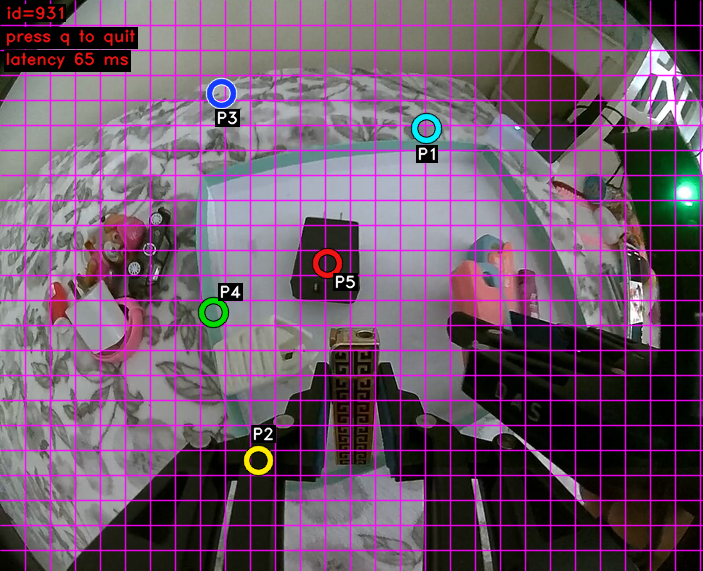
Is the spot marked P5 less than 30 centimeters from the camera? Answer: Yes.
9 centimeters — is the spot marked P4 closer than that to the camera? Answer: No.
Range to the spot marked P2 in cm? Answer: 6.1 centimeters.
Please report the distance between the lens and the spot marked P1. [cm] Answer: 26.5 centimeters.
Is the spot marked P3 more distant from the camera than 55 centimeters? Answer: No.
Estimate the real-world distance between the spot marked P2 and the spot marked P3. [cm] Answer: 41.5 centimeters.
